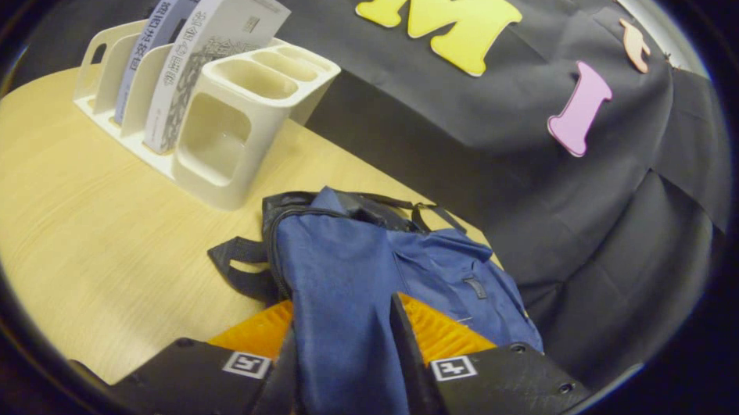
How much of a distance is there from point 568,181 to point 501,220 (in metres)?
0.250

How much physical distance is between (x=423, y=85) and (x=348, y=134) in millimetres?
231

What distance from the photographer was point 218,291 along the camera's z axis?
0.556ft

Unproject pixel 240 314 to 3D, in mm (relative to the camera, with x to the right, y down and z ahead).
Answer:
(-100, 96, 167)

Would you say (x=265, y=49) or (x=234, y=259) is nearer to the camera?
(x=234, y=259)

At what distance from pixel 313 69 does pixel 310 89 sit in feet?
0.378

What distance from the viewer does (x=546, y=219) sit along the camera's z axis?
639 millimetres

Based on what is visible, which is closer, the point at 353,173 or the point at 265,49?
the point at 265,49

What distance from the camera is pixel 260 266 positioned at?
212 millimetres

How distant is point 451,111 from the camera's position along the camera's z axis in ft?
1.807

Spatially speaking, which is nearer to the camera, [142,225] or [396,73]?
[142,225]

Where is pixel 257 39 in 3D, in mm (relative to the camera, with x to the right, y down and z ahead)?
(-161, -287, 279)

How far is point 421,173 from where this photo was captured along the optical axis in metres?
0.651

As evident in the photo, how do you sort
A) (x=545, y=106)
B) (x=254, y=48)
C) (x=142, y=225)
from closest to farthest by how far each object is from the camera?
(x=142, y=225)
(x=254, y=48)
(x=545, y=106)

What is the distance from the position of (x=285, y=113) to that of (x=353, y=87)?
0.417 m

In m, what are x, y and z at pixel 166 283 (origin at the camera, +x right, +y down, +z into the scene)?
(-0.155, 0.068, 0.143)

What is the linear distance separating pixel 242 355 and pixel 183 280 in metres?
0.140

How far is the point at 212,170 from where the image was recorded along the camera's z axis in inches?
9.60

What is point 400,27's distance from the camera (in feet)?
1.555

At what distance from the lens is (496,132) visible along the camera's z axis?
0.557 m

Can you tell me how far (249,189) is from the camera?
0.252 meters

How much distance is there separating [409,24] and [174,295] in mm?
711

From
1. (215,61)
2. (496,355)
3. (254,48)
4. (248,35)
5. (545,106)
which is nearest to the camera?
(496,355)
